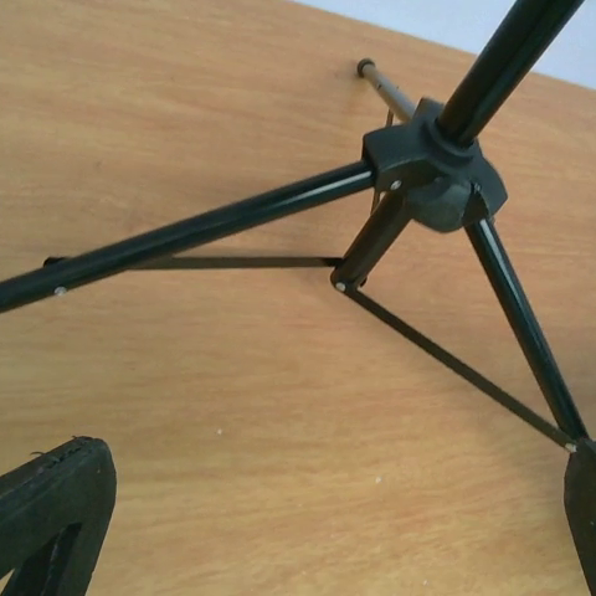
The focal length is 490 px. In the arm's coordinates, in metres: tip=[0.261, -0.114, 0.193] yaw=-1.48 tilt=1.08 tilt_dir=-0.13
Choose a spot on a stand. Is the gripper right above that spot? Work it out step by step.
Stand: at (427, 170)
Spot straight below the gripper: (194, 552)
Offset right in the picture ~ 0.050 m
Offset up in the picture ~ 0.134 m
Picture right, in the arm's axes = (cos(yaw), sin(yaw)) = (cos(-1.48), sin(-1.48)) = (0.091, -0.996)
Picture up, in the arm's axes = (-sin(yaw), cos(yaw)) = (0.996, 0.091)
Move = offset right * picture right + offset up * picture up = 0.050 * (0.091, -0.996) + 0.134 * (0.996, 0.091) = (0.138, -0.038) m
Target = tip + move = (0.261, -0.114) + (0.138, -0.038) = (0.399, -0.152) m
Length of the move = sqrt(0.138**2 + (-0.038)**2) = 0.143 m
Lined up (within 0.02 m)? 0.143 >= 0.02, so no
